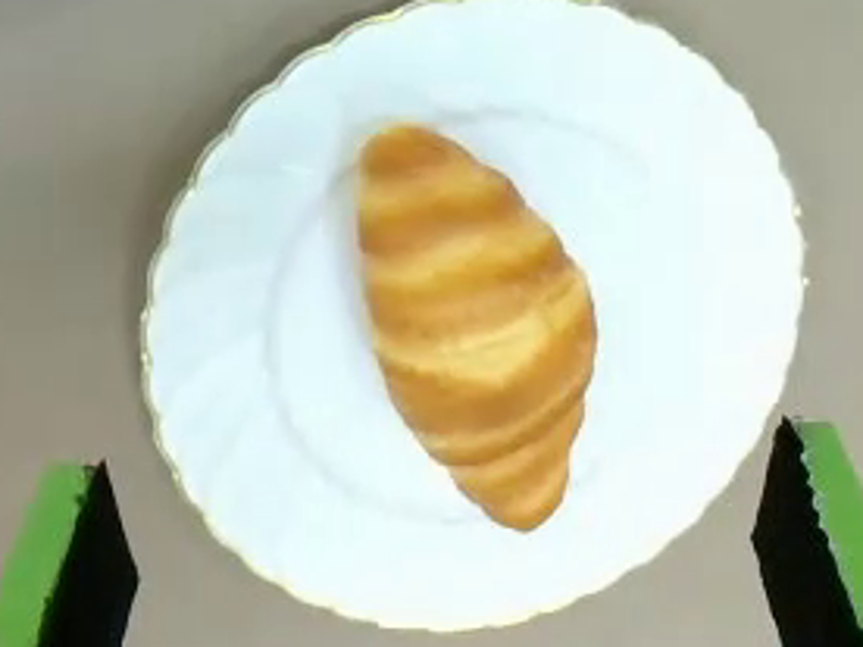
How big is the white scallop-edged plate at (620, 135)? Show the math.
True size ≈ 22.2 cm
Edge pixels: (255, 567), (691, 51)
Size in the image = √((691 − 255)² + (567 − 51)²) = 676 px
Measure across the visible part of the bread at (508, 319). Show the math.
True size ≈ 6.6 cm
Edge pixels: (377, 343), (592, 305)
Size in the image = √((592 − 377)² + (343 − 305)²) = 218 px
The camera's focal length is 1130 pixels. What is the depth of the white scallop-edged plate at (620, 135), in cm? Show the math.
Distance = focal length × true size ÷ size in the image = 1130 × 22.2 ÷ 676 = 37.1 cm
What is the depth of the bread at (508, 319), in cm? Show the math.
Distance = focal length × true size ÷ size in the image = 1130 × 6.6 ÷ 218 = 34.2 cm
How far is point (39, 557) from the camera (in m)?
0.119
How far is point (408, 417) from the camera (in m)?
0.345
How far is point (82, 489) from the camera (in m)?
0.129
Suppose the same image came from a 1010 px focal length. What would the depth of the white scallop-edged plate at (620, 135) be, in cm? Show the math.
Distance = focal length × true size ÷ size in the image = 1010 × 22.2 ÷ 676 = 33.2 cm
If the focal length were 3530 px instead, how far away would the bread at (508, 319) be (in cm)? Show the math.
Distance = focal length × true size ÷ size in the image = 3530 × 6.6 ÷ 218 = 106.9 cm
